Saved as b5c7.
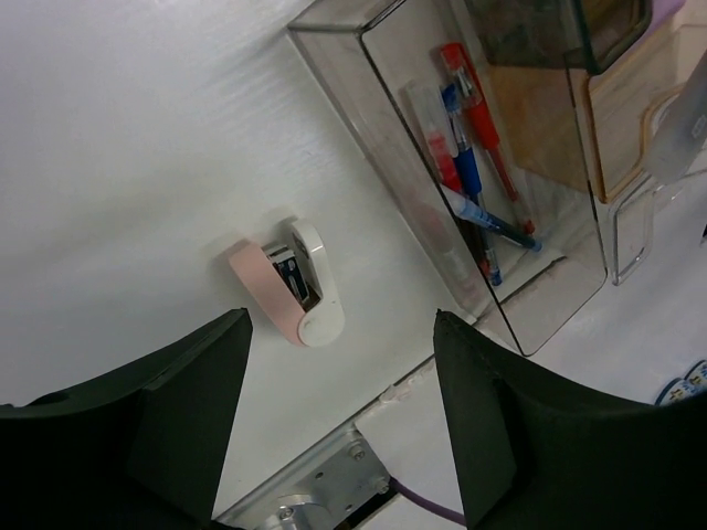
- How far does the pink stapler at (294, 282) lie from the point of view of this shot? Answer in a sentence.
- From the lens, the pink stapler at (294, 282) is about 20.9 cm away.
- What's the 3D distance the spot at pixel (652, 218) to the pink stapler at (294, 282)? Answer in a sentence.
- The distance from the spot at pixel (652, 218) to the pink stapler at (294, 282) is 34.8 cm.
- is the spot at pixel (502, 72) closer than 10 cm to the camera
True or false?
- false
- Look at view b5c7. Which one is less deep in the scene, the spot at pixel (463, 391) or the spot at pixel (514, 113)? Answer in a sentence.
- Of the spot at pixel (463, 391) and the spot at pixel (514, 113), the one in front from the camera's view is the spot at pixel (463, 391).
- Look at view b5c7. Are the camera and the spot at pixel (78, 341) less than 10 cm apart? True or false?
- false
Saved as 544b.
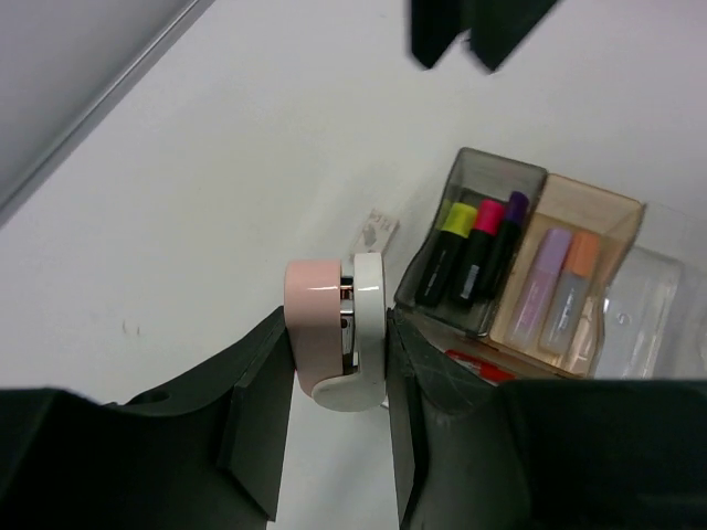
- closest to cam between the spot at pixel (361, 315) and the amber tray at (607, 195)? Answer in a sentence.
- Comparing the spot at pixel (361, 315) and the amber tray at (607, 195), the smaller distance from the camera belongs to the spot at pixel (361, 315).
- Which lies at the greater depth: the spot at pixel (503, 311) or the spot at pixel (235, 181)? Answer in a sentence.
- Given the spot at pixel (503, 311) and the spot at pixel (235, 181), the farther one from the lens is the spot at pixel (235, 181).
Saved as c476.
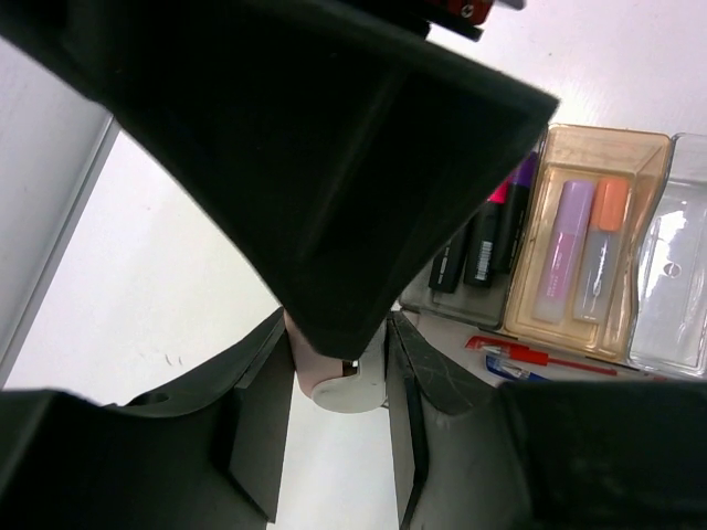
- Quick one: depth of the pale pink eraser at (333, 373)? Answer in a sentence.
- The pale pink eraser at (333, 373) has a depth from the camera of 14.4 cm.
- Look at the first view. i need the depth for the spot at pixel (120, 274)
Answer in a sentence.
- From the lens, the spot at pixel (120, 274) is about 18.7 cm away.
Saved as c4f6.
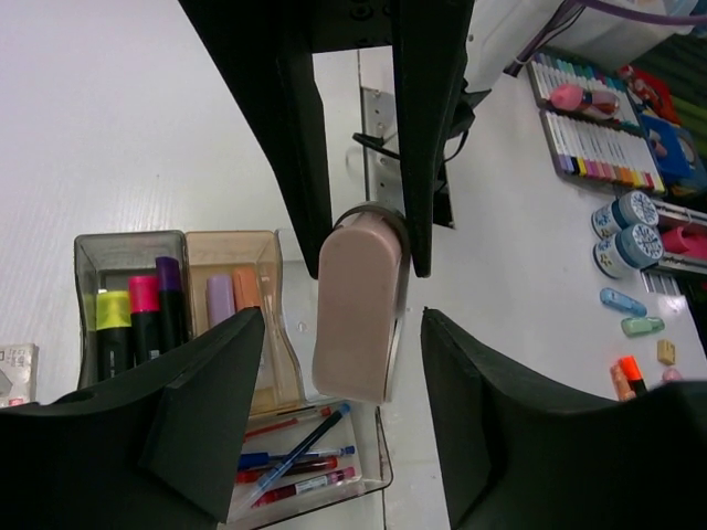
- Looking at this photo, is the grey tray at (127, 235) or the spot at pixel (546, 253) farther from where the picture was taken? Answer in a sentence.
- Between the grey tray at (127, 235) and the spot at pixel (546, 253), the more distant from the lens is the spot at pixel (546, 253).
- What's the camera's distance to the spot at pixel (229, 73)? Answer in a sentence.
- Looking through the camera, the spot at pixel (229, 73) is about 9.9 cm away.
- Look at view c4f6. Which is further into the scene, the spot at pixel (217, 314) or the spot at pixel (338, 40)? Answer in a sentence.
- Between the spot at pixel (217, 314) and the spot at pixel (338, 40), the one lying at greater depth is the spot at pixel (217, 314).
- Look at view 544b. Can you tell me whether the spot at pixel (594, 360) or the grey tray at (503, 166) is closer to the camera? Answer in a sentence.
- In the comparison between the spot at pixel (594, 360) and the grey tray at (503, 166), the closer to the camera is the spot at pixel (594, 360).
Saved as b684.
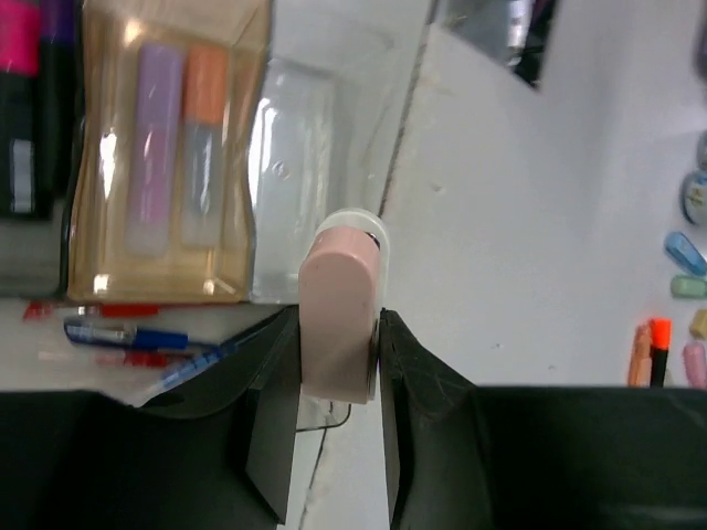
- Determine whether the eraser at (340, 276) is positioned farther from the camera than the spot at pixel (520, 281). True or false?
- false
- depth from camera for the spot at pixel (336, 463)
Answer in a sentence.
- Seen from the camera, the spot at pixel (336, 463) lies at a depth of 32.7 cm.
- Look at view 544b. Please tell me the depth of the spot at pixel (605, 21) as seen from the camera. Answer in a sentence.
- The distance from the camera to the spot at pixel (605, 21) comes out to 49.4 cm.
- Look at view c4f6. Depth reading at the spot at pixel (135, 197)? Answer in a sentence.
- Along the camera's viewing axis, the spot at pixel (135, 197) is 42.7 cm out.
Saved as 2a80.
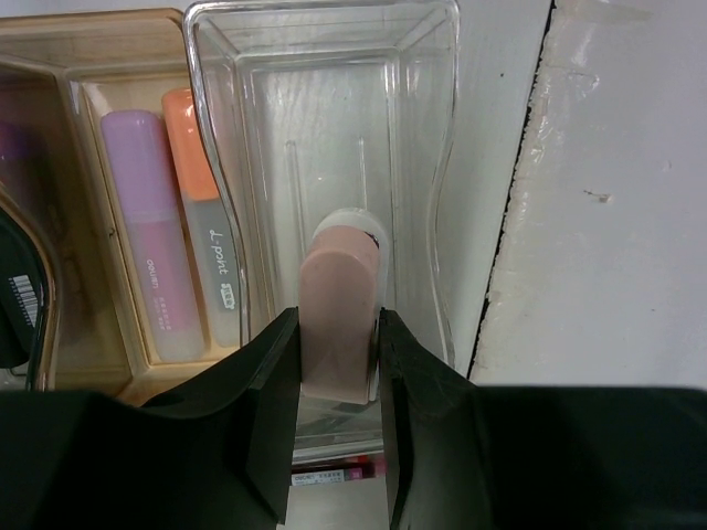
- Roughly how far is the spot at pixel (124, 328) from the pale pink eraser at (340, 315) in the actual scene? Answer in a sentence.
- The pale pink eraser at (340, 315) lies at a distance from the spot at pixel (124, 328) of about 14.9 cm.
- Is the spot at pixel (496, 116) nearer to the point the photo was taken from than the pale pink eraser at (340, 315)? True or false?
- false
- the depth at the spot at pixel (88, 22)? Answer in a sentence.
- The z-distance from the camera to the spot at pixel (88, 22) is 12.4 cm.
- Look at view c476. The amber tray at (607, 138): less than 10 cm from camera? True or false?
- false
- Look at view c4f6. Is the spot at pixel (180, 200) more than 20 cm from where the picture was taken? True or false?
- true
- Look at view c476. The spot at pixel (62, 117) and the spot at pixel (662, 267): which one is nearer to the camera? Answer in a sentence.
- Checking the spot at pixel (62, 117) against the spot at pixel (662, 267), the one with less depth is the spot at pixel (662, 267).
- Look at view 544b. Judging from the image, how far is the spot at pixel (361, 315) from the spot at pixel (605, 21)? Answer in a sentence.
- distance from the spot at pixel (361, 315) to the spot at pixel (605, 21) is roughly 55.6 cm
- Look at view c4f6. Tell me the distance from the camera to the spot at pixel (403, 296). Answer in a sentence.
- The spot at pixel (403, 296) is at a depth of 13.7 cm.
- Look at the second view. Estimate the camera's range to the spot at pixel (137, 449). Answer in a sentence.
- The distance from the camera to the spot at pixel (137, 449) is 4.9 cm.
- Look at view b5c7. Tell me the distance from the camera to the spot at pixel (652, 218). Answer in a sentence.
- Seen from the camera, the spot at pixel (652, 218) lies at a depth of 38.6 cm.
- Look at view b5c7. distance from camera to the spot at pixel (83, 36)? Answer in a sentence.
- The estimated depth of the spot at pixel (83, 36) from the camera is 14.7 cm.
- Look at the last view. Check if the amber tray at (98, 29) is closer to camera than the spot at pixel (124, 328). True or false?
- true
